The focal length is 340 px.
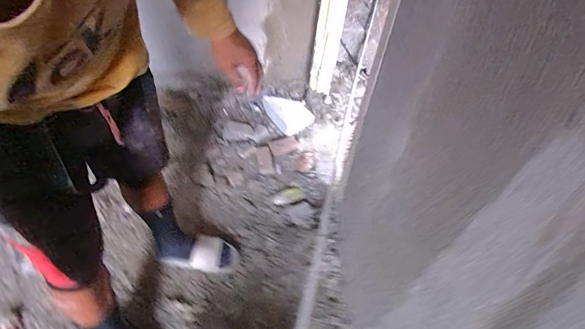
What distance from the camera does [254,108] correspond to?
161.3 cm

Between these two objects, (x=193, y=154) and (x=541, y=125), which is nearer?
(x=541, y=125)

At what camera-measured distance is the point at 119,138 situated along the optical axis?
0.571 metres

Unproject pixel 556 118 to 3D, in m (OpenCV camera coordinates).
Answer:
(0.226, -0.039, 0.287)

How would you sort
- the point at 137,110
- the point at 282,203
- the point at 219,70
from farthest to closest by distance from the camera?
1. the point at 219,70
2. the point at 282,203
3. the point at 137,110

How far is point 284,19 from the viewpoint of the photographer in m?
1.507

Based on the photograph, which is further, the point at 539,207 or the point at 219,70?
the point at 219,70

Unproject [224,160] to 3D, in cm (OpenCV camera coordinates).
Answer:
(-27.6, -1.7, 136.0)

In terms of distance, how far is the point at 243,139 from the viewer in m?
1.441

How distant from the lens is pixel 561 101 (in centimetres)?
28.2

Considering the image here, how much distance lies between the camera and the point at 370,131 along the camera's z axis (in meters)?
0.765

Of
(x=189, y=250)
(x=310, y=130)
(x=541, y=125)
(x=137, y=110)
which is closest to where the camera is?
(x=541, y=125)

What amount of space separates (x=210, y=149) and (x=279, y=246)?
53.4cm

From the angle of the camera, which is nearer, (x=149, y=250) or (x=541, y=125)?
(x=541, y=125)

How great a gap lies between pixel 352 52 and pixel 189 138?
1183mm

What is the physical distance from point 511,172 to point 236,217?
946 mm

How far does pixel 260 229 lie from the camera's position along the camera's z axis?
1.139 meters

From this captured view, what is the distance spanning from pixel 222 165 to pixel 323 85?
675mm

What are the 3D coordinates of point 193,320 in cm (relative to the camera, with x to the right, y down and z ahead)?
(-27.0, 42.8, 91.9)

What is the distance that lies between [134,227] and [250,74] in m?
0.794

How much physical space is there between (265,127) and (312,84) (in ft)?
1.137

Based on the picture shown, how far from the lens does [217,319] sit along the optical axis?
0.928 metres

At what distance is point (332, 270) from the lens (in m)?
0.994
